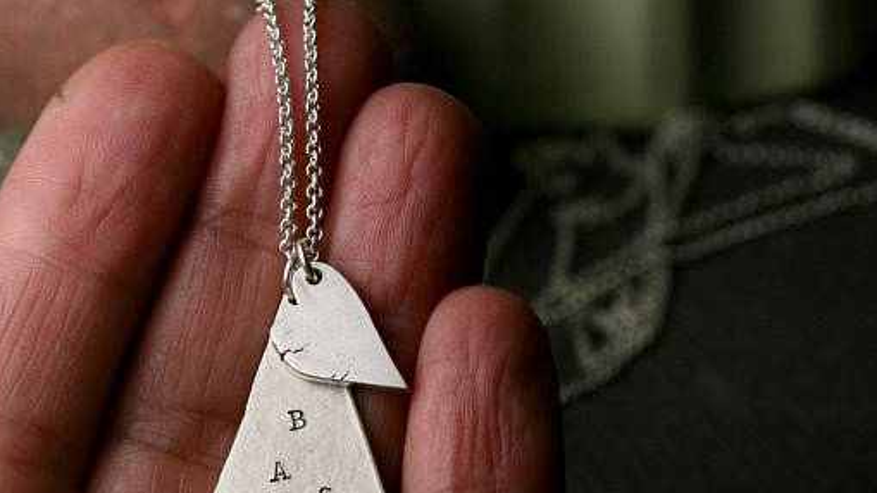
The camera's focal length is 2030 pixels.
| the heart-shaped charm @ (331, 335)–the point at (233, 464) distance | 1.8 cm |
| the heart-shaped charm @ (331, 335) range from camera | 23.0 cm |
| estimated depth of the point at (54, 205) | 22.6 cm |
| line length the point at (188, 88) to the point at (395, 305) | 3.4 cm |
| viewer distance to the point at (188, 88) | 23.3 cm |
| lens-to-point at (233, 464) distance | 22.9 cm |
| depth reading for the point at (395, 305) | 23.4 cm |
